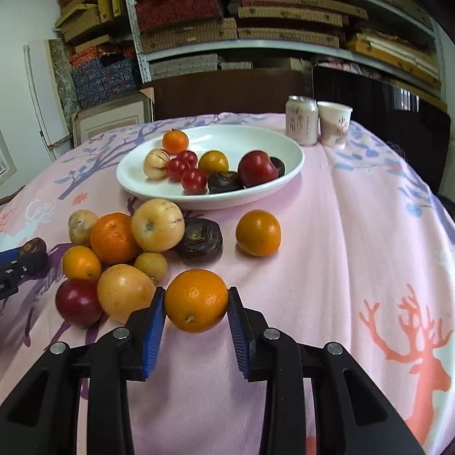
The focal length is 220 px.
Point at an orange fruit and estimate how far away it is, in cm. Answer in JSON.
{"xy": [196, 297], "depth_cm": 10.3}
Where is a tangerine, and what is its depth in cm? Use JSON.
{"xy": [80, 263], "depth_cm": 16.2}
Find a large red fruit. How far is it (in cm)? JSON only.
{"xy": [78, 305], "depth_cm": 13.1}
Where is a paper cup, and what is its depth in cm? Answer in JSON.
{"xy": [333, 114], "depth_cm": 28.3}
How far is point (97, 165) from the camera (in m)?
0.398
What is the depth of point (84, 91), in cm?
113.8
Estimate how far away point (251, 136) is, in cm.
33.8
